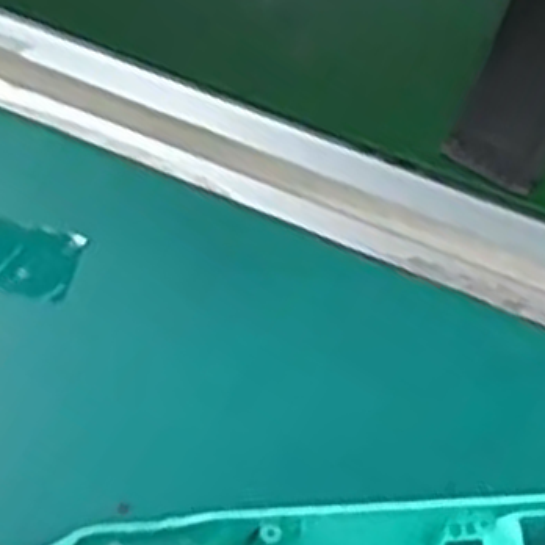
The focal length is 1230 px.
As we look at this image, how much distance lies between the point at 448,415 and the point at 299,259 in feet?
0.248

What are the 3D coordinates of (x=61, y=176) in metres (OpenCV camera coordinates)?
(-0.073, -0.033, 0.438)

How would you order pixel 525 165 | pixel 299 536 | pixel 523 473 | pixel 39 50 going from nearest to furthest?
pixel 525 165, pixel 299 536, pixel 523 473, pixel 39 50

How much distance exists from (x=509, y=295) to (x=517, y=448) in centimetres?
5.2

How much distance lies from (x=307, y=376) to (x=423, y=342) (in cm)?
4.1

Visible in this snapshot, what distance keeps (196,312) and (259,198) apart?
0.159ft

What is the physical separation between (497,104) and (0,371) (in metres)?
0.209

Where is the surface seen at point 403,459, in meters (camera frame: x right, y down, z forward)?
(0.042, 0.061, 0.396)

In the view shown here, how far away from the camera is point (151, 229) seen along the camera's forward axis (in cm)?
43.2

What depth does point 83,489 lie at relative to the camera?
396 millimetres

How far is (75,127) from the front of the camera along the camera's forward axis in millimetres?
448

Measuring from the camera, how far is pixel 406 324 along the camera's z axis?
41.3 cm

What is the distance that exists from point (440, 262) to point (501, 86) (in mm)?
152

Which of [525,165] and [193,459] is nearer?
[525,165]

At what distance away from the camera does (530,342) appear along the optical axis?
16.05 inches

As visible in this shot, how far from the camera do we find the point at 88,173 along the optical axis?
0.439 metres

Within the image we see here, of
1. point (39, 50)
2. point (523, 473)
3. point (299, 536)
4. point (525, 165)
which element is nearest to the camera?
point (525, 165)

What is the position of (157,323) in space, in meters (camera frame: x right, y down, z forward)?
(-0.039, 0.017, 0.418)

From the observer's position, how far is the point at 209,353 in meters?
0.413

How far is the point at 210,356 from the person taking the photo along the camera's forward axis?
0.413 m

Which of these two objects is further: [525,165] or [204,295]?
[204,295]

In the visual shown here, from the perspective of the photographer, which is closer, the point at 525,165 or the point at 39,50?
the point at 525,165

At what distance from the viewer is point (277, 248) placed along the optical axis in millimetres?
429
